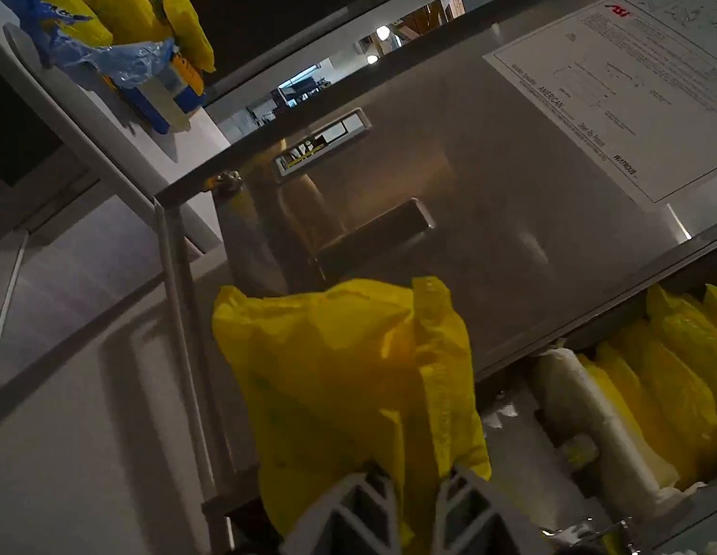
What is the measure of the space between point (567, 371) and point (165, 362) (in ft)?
1.178

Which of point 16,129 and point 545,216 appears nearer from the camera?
point 545,216

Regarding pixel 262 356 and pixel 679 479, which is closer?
pixel 262 356

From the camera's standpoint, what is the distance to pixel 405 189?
1.131 ft

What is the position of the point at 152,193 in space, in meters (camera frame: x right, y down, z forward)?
(-0.203, -0.085, 0.472)

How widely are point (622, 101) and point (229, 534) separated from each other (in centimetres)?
38.1

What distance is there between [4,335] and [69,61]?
4.568 ft

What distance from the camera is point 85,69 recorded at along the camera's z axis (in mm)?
482

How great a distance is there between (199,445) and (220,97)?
164.3 cm

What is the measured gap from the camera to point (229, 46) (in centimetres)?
159.1

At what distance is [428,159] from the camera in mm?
352

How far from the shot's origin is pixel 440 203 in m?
0.325

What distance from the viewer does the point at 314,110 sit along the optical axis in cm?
43.6

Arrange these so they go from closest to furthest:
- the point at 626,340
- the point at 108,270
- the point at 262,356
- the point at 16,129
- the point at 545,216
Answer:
the point at 262,356 < the point at 626,340 < the point at 545,216 < the point at 16,129 < the point at 108,270

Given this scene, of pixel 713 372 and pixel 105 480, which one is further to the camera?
pixel 105 480

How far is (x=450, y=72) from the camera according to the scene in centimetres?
39.6

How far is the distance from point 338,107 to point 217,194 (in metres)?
0.131

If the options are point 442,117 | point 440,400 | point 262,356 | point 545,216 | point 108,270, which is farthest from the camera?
point 108,270

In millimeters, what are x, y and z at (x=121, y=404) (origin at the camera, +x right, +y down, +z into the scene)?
(-224, 114, 425)

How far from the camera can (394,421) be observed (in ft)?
0.307

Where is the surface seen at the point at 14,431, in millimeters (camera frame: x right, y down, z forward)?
(-390, 162, 484)

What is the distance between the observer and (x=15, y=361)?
4.657 ft

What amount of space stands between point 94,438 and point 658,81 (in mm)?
558
